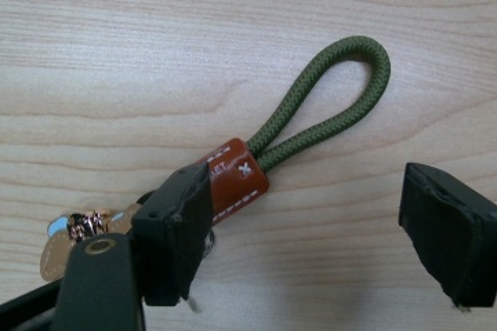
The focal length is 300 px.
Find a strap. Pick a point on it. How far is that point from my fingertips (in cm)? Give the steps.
Where the fingertips would meet: pixel (306, 182), depth ~ 11.2 cm
Strap: pixel (361, 46), depth ~ 11.5 cm
Forward = object depth - fingertip depth = 11.5 - 11.2 = 0.3 cm
Right of the fingertips ~ 2.1 cm
Down from the fingertips ~ -5.2 cm
Distance = sqrt(forward**2 + right**2 + down**2) = sqrt(0.3**2 + 2.1**2 + (-5.2)**2) = 5.6 cm
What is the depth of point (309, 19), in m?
0.12
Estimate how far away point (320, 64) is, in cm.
11.5
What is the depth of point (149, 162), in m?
0.12
